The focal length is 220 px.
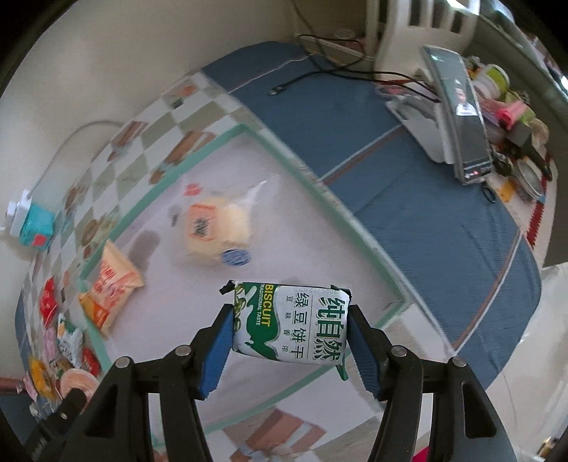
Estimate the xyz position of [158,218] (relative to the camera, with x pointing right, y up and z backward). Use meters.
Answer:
(-0.148, 0.037, -0.216)

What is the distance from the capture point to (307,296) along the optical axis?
0.104m

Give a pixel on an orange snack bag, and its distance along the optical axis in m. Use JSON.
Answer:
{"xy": [108, 284], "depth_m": 0.165}

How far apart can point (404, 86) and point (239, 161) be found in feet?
0.844

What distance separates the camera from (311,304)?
4.04 inches

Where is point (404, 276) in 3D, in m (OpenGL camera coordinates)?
(0.102, -0.023, -0.171)

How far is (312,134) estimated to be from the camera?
0.220 m

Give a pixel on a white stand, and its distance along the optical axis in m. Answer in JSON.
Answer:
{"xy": [432, 138], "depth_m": 0.199}

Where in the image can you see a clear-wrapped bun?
(212,227)

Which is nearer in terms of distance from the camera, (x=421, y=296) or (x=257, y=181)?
(x=421, y=296)

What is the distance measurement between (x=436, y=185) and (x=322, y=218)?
0.445ft

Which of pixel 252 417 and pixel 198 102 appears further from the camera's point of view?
pixel 198 102

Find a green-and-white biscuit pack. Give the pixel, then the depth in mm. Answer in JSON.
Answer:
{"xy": [292, 326], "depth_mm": 101}

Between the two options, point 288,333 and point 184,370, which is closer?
point 184,370

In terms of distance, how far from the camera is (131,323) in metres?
0.188

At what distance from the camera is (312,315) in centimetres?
10.1

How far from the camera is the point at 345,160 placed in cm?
20.6

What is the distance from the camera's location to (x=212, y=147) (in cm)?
20.3

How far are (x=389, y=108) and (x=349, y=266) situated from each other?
0.219 meters

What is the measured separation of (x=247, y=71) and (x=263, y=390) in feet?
1.461

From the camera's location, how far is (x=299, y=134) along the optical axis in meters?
0.222
